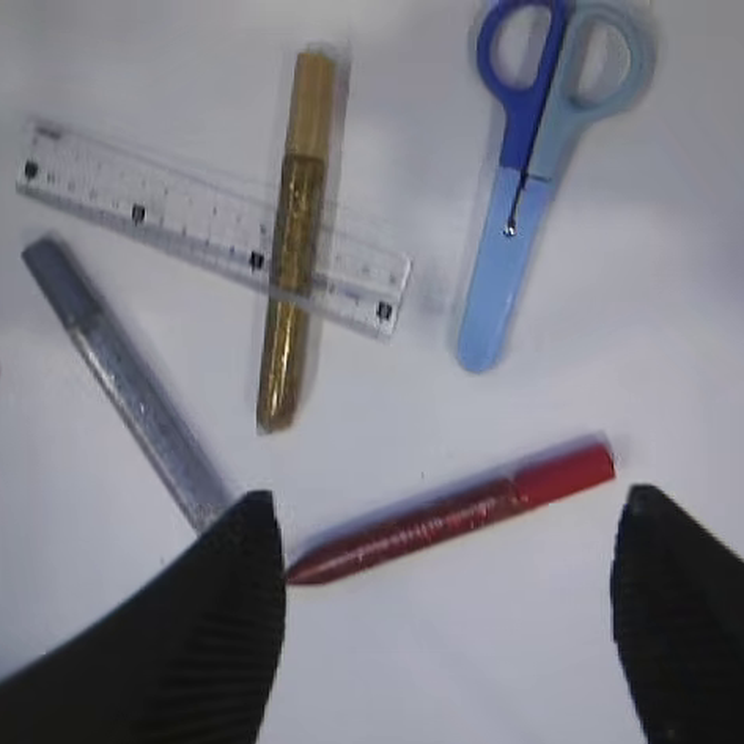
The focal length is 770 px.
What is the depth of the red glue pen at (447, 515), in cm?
26.9
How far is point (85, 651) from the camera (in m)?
0.08
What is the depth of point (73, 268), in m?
0.29
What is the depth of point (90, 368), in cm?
28.8
